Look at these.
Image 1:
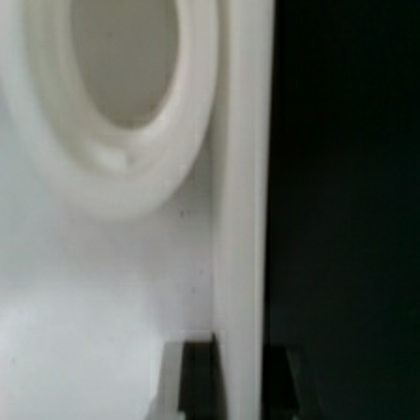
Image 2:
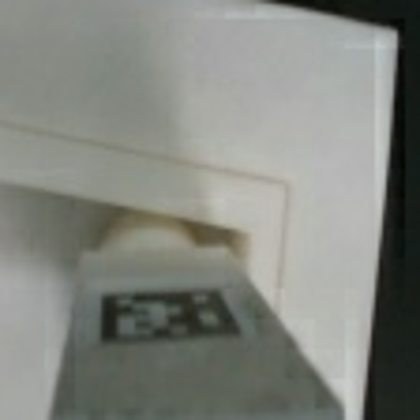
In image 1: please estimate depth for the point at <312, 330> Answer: 0.104 meters
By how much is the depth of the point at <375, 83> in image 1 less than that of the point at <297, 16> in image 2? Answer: 0.037 meters
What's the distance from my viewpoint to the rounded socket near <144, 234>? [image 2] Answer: 0.131 meters
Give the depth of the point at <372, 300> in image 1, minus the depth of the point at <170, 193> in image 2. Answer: -0.020 meters
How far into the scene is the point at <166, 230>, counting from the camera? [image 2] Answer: 0.130 meters
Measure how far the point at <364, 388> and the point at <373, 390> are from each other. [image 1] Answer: 0.004 meters
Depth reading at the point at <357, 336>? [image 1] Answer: 0.108 meters
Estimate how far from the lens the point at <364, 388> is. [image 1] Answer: 0.113 meters
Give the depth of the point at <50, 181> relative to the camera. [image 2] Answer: 0.122 meters
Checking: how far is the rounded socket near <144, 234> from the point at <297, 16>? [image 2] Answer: 0.042 meters
